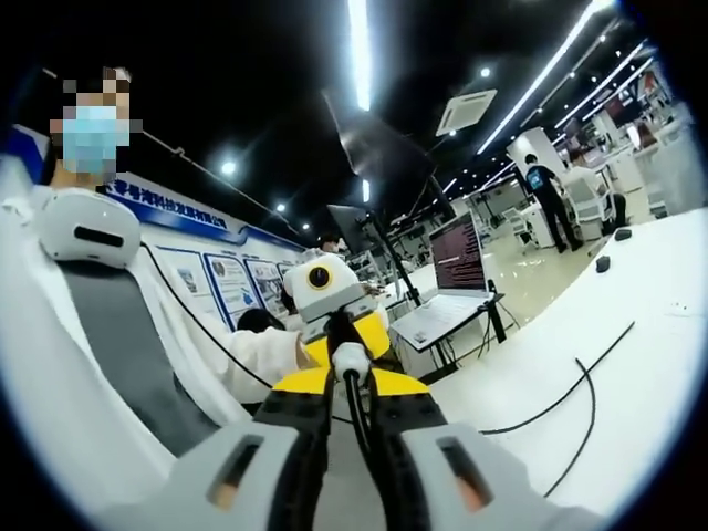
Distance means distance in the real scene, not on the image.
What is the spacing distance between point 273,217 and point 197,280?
106.41 inches

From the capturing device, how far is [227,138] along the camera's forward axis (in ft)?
6.647

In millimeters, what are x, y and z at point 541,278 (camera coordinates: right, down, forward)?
(2591, 137, 2464)

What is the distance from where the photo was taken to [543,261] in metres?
2.907

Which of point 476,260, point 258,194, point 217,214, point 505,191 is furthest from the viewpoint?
point 505,191

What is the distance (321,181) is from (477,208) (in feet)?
12.658

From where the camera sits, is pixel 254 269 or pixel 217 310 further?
pixel 254 269

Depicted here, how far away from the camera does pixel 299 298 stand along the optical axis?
10.27 inches

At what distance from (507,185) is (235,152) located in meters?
5.956

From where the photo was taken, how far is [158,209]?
164.3 cm

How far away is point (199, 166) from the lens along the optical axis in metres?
2.111

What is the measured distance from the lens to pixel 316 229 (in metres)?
5.334

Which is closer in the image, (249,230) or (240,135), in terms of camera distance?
(240,135)

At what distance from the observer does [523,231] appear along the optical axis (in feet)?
12.602

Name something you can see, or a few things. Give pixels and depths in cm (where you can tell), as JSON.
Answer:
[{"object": "cable", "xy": [594, 410]}, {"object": "gland", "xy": [351, 358], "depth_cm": 12.2}]

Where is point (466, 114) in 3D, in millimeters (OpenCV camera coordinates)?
(1736, -2375, 2729)

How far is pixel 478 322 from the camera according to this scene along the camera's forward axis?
202.4 centimetres

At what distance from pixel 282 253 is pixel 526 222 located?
4.869m
